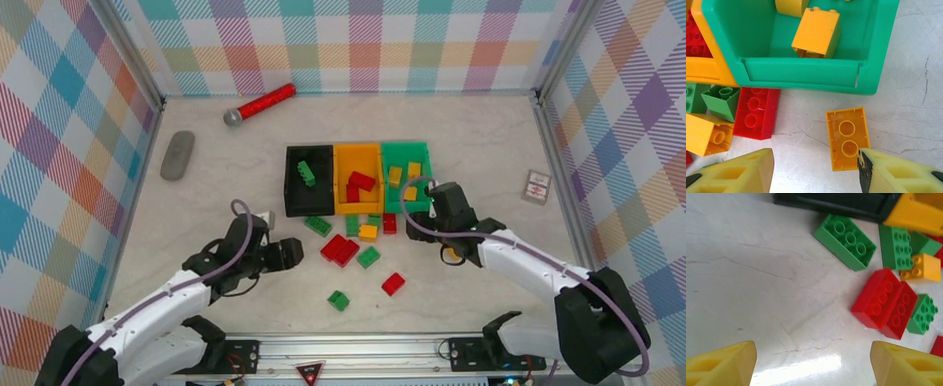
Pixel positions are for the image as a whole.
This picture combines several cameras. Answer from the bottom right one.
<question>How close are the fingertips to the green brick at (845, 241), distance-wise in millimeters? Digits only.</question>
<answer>110</answer>
